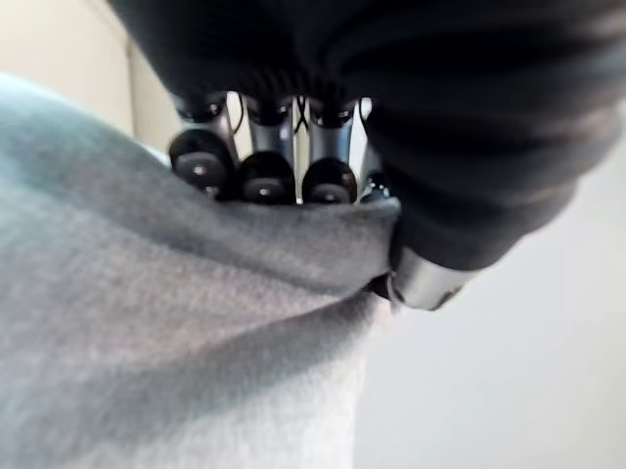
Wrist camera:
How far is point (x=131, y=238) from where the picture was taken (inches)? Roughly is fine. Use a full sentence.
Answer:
In camera coordinates, point (x=131, y=238) has a depth of 3 inches.
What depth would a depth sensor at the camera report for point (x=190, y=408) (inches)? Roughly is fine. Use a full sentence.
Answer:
From the viewpoint of this photo, point (x=190, y=408) is 3 inches away.
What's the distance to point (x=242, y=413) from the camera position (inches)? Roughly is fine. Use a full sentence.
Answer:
Point (x=242, y=413) appears at a camera distance of 3 inches.
